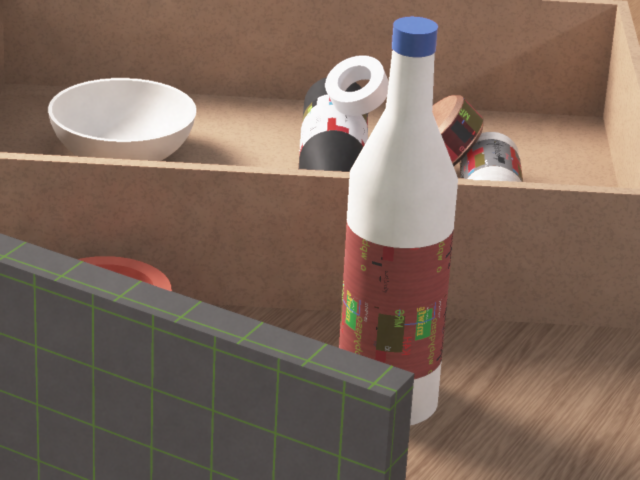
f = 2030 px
1. Hey, which is nearer the camera, the bowl seen at (122, 119) or the point at (293, 263)?
[A] the bowl seen at (122, 119)
[B] the point at (293, 263)
B
2. please estimate depth for the point at (631, 202)
[A] 1.06 meters
[B] 1.57 meters
[C] 0.72 meters
[D] 2.31 meters
B
3. In this picture, how far from the camera is the point at (90, 9)?
[A] 1.12 meters
[B] 0.38 meters
[C] 0.65 meters
[D] 1.92 meters
D
4. Distance, the bottle seen at (402, 226) to the bowl seen at (122, 119)?
[A] 1.12 meters
[B] 0.54 meters
[C] 0.13 meters
[D] 0.26 meters
B
